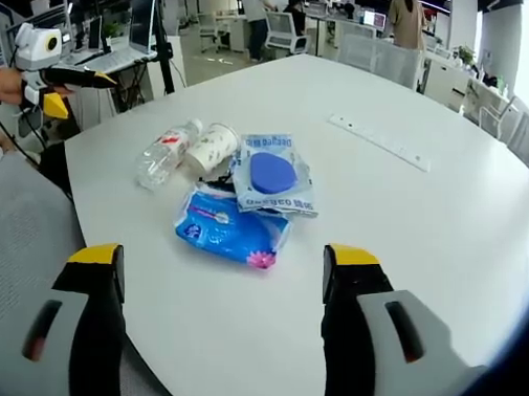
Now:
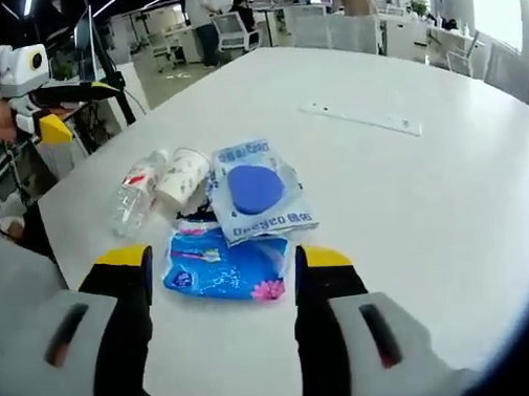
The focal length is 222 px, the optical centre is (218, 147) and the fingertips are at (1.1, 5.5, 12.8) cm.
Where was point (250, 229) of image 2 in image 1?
[260, 202]
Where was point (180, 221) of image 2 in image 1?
[202, 184]
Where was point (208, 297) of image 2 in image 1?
[210, 251]
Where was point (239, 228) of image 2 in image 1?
[251, 200]
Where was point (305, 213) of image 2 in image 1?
[308, 203]
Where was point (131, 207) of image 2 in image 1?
[160, 163]
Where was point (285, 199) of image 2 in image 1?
[295, 189]
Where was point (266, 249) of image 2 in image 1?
[268, 224]
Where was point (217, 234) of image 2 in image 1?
[232, 201]
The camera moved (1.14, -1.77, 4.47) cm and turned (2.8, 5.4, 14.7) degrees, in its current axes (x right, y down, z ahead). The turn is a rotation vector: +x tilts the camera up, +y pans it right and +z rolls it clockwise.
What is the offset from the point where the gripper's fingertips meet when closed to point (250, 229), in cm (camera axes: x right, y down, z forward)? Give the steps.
Same point in image 1: (260, 202)
Lens distortion: too large to triangulate
Depth ≈ 21.8 cm
Right of the camera ≈ 3.3 cm
Down from the camera ≈ 8.5 cm
From the fingertips = (right, down, depth) − fingertips = (3.3, 8.5, 21.8) − (1.1, 5.5, 12.8) = (2.2, 3.0, 9.0) cm
If I closed now, would that point be between the fingertips? no
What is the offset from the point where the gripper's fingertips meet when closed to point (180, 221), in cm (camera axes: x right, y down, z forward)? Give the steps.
Same point in image 1: (202, 184)
Lens distortion: too large to triangulate
Depth ≈ 28.0 cm
Right of the camera ≈ -5.1 cm
Down from the camera ≈ 9.8 cm
From the fingertips = (right, down, depth) − fingertips = (-5.1, 9.8, 28.0) − (1.1, 5.5, 12.8) = (-6.2, 4.3, 15.2) cm
If I closed now, would that point be between the fingertips? no
